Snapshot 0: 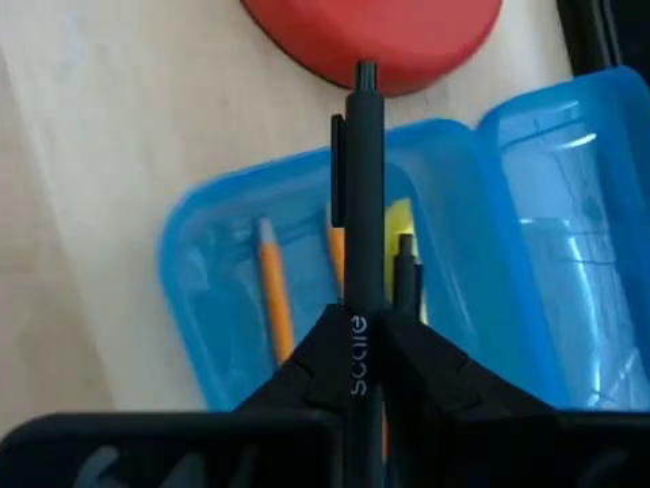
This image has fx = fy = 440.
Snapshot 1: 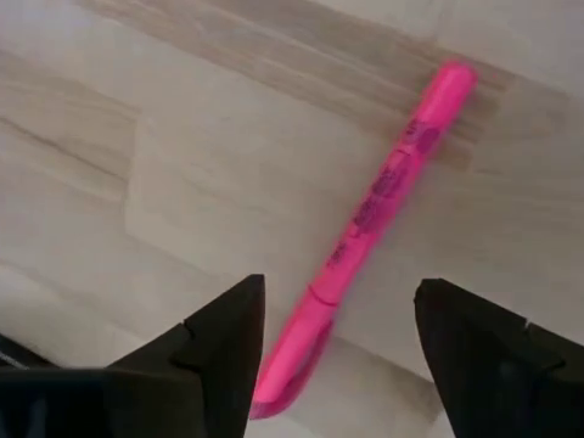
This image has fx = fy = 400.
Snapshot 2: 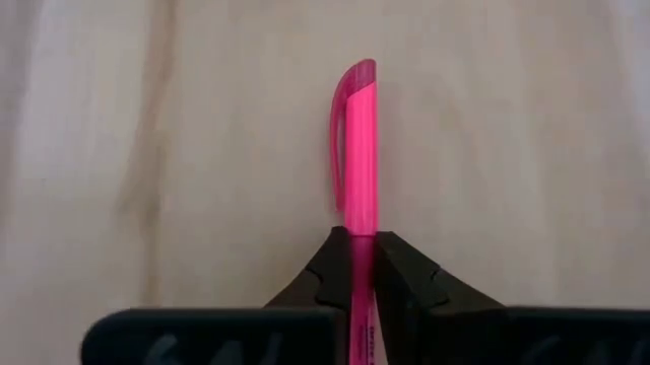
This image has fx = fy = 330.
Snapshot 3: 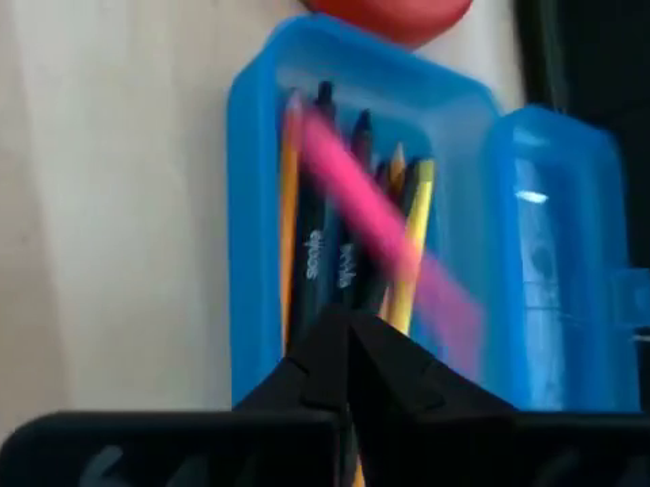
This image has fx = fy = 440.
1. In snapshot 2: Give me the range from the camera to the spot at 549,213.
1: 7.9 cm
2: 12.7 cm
2
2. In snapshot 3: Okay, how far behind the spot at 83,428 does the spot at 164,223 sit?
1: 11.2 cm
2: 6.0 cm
1
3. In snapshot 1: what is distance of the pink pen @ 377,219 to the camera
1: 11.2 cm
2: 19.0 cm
1
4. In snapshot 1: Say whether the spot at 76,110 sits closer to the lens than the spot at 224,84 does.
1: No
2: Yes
1
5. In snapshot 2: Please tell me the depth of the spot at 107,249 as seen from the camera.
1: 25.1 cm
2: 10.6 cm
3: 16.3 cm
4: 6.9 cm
2
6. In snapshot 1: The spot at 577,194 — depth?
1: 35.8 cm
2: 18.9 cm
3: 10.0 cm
3
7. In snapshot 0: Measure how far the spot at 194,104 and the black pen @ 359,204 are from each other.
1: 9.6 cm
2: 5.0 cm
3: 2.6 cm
1
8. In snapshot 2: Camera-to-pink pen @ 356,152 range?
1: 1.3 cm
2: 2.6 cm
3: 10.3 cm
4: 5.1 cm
3
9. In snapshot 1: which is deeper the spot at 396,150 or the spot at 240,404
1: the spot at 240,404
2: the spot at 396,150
2
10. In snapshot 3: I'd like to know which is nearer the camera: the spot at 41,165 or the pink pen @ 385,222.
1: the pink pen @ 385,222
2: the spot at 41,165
2
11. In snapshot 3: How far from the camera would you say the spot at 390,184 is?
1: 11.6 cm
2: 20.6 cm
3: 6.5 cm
2
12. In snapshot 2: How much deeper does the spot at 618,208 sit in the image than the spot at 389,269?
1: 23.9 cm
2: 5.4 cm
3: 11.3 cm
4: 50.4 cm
2
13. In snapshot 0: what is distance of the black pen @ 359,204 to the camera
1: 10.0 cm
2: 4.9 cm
1
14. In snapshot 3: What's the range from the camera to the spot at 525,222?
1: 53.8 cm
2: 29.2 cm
2
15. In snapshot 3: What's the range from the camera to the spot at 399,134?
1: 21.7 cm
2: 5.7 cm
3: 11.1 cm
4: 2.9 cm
1
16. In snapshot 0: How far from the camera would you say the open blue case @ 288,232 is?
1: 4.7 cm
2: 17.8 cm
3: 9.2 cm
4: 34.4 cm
2
